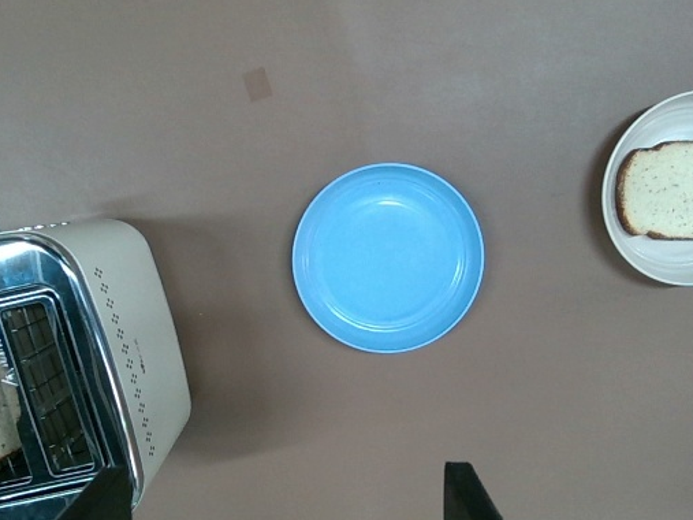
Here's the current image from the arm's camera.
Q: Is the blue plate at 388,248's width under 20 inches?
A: yes
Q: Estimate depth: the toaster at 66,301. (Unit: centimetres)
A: It's roughly 39.7 centimetres from the lens.
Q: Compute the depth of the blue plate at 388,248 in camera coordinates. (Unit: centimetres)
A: Roughly 56.3 centimetres.
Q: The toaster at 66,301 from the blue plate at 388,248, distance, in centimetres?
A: It comes to 31.5 centimetres.
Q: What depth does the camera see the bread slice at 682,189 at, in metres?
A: 0.541 metres, roughly.
